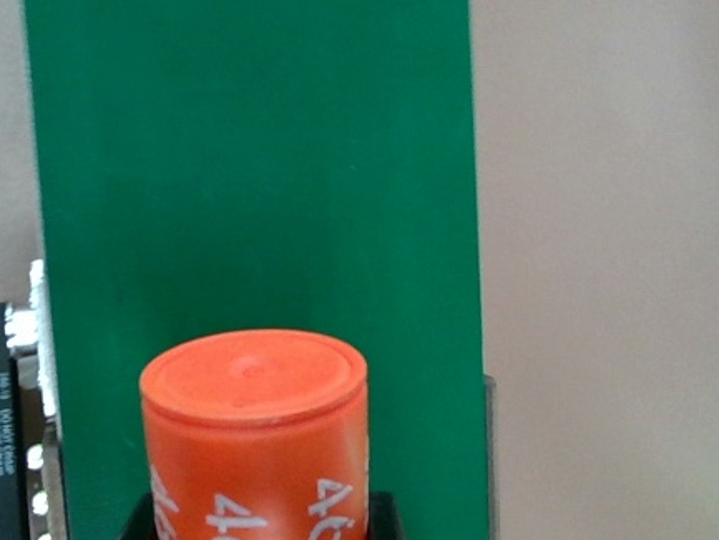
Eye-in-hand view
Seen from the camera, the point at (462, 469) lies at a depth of 242 mm.
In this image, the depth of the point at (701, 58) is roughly 383 mm.
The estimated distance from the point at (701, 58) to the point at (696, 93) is 20 mm.
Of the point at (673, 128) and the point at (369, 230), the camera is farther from the point at (673, 128).
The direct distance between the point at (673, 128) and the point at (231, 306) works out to 290 mm.
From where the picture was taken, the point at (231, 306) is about 207 mm away.
